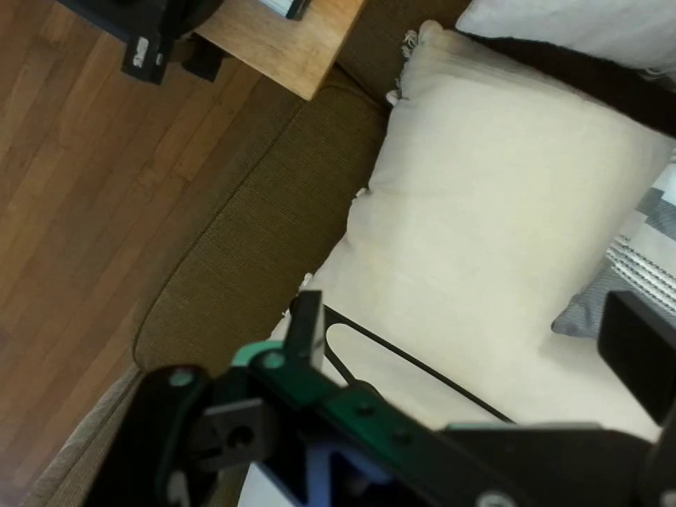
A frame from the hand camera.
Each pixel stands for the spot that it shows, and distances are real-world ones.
Question: how far away is the spot at (76, 115) from the spot at (194, 216)
No need to be exact. Answer in a sentence.
Answer: The direct distance between the spot at (194, 216) and the spot at (76, 115) works out to 0.65 m.

Question: How far away from the viewer does the spot at (432, 293) sit? No need to be exact. Answer in a sentence.
Answer: The spot at (432, 293) has a depth from the camera of 0.52 m.

Question: Is the spot at (535, 46) more in the foreground than the spot at (76, 115)? Return a boolean.
Answer: true

Question: Report the depth value at the spot at (502, 132). No need to be exact. Answer in a sentence.
Answer: In this image, the depth of the spot at (502, 132) is roughly 0.52 m.

Question: Depth of the spot at (541, 269) from the viewer? No need to be exact. Answer in a sentence.
Answer: From the lens, the spot at (541, 269) is about 0.50 m away.

Question: The spot at (63, 282) from the spot at (432, 293), distance? No need to be exact. Answer in a sentence.
Answer: A straight line from the spot at (63, 282) to the spot at (432, 293) would be 1.18 m long.

Question: What's the distance between the spot at (541, 269) and the spot at (502, 132)? No need to be exact. Answer in a sentence.
Answer: In the real scene, the spot at (541, 269) and the spot at (502, 132) are separated by 0.15 m, point to point.

